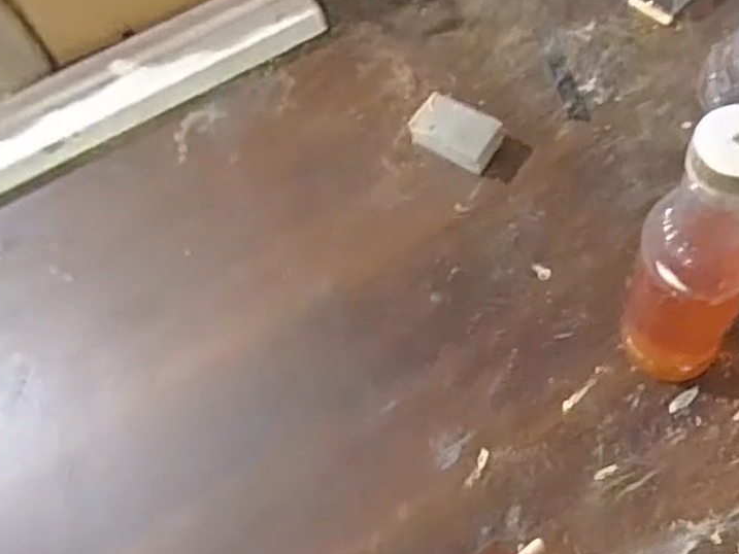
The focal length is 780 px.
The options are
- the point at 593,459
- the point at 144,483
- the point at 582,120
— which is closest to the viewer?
the point at 593,459

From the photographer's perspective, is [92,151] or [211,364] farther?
[92,151]

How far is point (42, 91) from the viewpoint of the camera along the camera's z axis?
2.133 feet

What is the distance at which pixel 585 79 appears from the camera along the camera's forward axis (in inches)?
23.26

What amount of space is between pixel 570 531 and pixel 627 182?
0.820 feet

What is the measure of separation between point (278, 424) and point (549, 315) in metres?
0.192

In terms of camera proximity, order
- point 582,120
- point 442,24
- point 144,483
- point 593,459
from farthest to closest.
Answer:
point 442,24 → point 582,120 → point 144,483 → point 593,459

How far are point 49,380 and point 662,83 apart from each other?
0.486m

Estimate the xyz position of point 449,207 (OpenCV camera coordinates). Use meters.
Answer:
(0.059, -0.049, 0.562)

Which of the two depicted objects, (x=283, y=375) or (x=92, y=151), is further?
(x=92, y=151)

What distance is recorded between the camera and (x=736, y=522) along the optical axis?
428 mm

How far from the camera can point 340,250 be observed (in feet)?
1.864

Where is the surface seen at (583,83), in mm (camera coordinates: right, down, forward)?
(164, -147, 590)

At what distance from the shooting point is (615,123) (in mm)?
568

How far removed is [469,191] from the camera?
1.853 ft

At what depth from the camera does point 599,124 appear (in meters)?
0.573

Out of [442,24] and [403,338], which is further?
[442,24]

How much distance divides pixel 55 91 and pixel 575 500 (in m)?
0.488

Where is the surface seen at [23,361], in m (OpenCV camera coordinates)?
(-0.229, 0.059, 0.569)

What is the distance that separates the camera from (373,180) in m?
0.587

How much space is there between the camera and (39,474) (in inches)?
21.16

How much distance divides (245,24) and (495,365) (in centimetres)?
34.5

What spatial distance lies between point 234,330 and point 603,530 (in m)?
0.279
